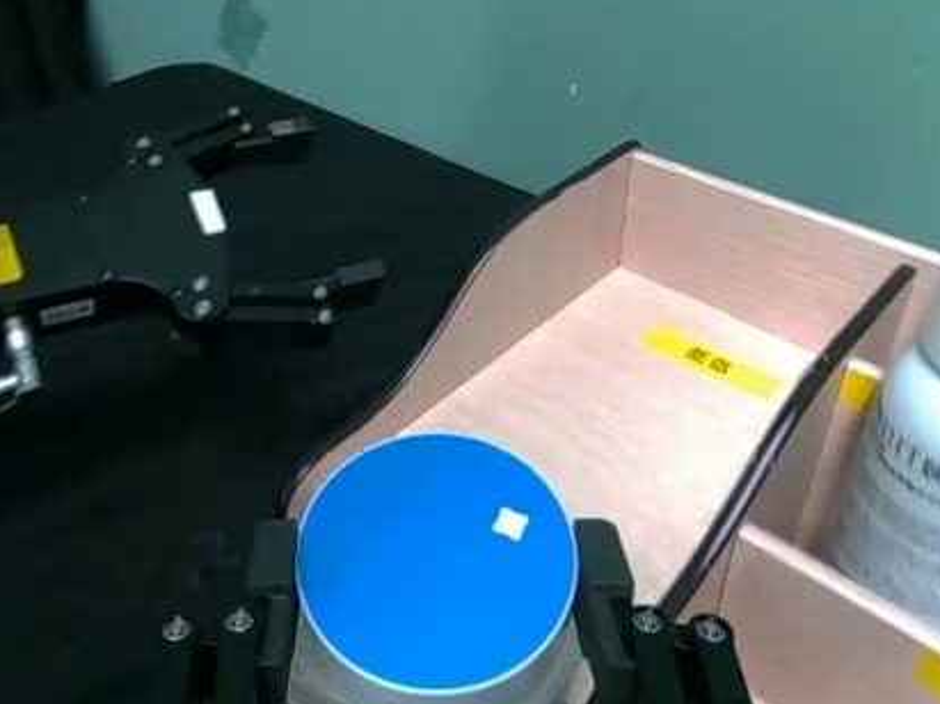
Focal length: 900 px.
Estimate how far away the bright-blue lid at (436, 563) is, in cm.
14.9
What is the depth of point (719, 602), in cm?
25.4
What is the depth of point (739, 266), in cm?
33.5
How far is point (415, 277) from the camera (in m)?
0.526
